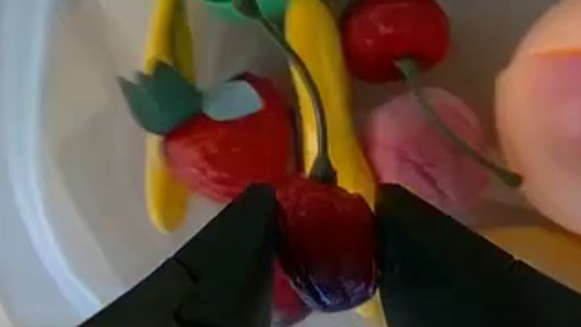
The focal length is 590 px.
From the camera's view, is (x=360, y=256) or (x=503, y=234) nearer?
(x=360, y=256)

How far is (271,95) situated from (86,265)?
0.091 m

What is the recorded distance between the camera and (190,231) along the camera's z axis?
170 millimetres

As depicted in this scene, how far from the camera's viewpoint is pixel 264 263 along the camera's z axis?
0.276ft

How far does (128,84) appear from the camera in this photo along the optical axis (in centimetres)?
13.4

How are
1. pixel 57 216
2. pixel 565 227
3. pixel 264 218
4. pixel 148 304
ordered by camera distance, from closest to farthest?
pixel 148 304 → pixel 264 218 → pixel 565 227 → pixel 57 216

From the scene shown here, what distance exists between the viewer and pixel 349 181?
0.120 metres

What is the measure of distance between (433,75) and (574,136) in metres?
0.048

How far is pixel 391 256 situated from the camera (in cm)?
9.3

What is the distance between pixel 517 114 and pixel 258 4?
58 mm

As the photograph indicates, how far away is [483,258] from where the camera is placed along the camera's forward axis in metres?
0.076

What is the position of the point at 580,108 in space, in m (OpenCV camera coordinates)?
(0.048, -0.009, 0.099)

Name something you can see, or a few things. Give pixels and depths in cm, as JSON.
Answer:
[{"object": "dark red cherry", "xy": [324, 240], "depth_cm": 9.7}]

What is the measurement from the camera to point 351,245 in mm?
98

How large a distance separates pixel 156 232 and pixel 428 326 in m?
0.109

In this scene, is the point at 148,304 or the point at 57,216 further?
the point at 57,216

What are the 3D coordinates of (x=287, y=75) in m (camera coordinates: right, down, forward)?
(-0.001, -0.023, 0.152)

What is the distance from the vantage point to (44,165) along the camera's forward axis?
0.180 meters
